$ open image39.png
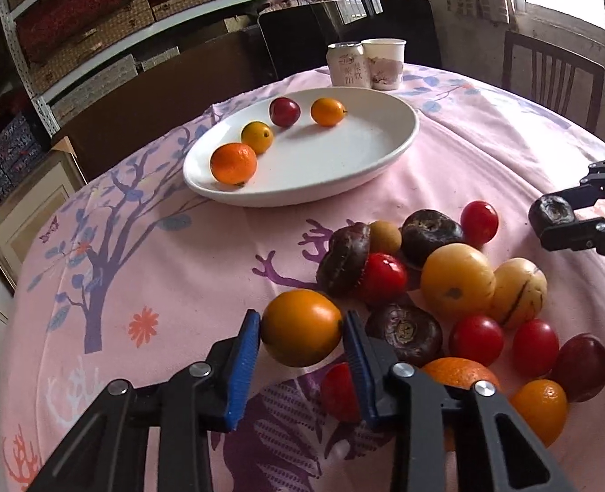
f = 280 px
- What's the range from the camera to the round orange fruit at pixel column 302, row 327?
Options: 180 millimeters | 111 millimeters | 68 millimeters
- 111 millimeters
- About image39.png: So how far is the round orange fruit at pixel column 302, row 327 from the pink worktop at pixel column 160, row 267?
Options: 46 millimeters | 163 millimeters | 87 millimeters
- 163 millimeters
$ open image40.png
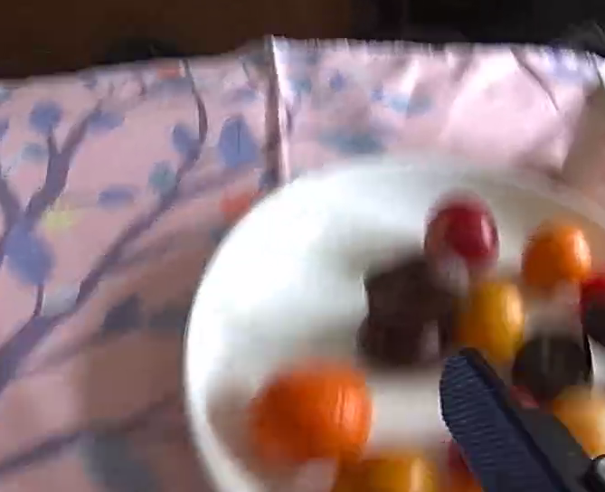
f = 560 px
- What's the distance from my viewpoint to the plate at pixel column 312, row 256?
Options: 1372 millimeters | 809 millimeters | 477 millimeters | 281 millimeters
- 281 millimeters
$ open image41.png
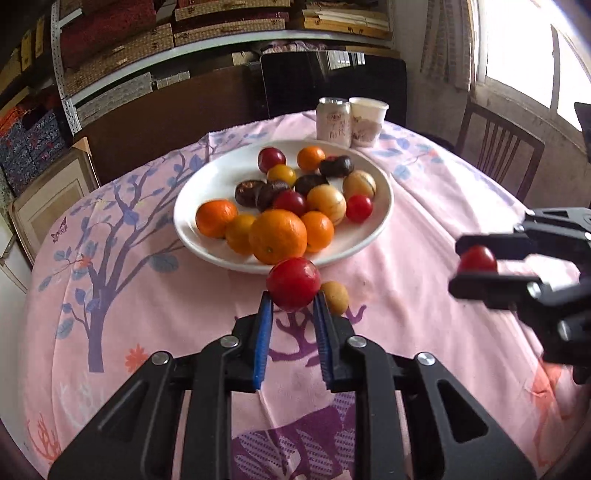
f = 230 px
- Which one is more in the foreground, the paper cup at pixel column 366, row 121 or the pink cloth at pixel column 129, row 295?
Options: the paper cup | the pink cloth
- the pink cloth
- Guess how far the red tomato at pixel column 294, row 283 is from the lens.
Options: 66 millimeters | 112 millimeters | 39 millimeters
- 112 millimeters
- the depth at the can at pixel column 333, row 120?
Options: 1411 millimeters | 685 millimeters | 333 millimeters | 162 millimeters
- 333 millimeters
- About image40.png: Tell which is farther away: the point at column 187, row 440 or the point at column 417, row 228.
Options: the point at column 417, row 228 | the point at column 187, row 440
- the point at column 417, row 228
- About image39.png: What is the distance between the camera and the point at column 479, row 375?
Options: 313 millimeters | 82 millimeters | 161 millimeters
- 82 millimeters
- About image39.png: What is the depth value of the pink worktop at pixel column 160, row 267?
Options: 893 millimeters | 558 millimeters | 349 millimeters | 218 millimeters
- 218 millimeters
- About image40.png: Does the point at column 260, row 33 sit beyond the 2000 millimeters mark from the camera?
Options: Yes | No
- No
